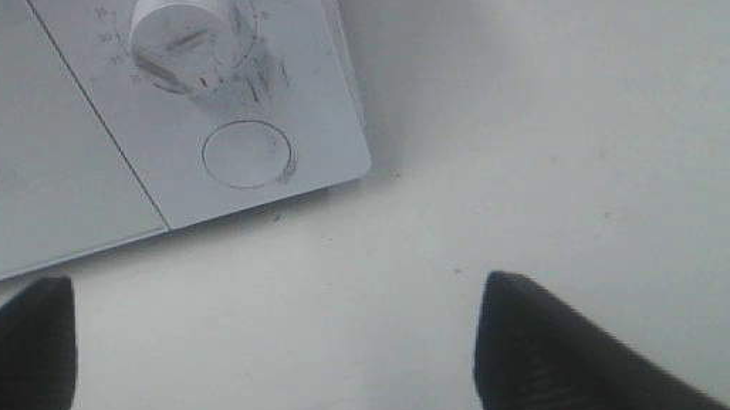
**Find the true width of the round button.**
0.036 m

